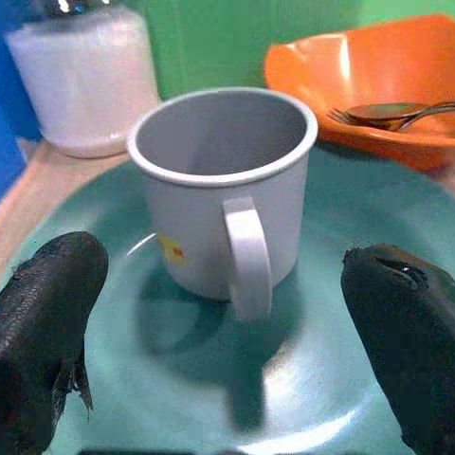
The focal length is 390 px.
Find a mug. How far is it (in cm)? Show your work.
Pixel: (220, 154)
Endpoints: (197, 293), (230, 88)
Apparent span = √((230 − 197)² + (293 − 88)²) = 208 px
True span ≈ 10.1 cm
Distance = focal length × true span ÷ apparent span = 390 × 10.1 ÷ 208 = 18.9 cm
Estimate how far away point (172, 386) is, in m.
0.17
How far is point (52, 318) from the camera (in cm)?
7.0
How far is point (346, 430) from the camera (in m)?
0.15
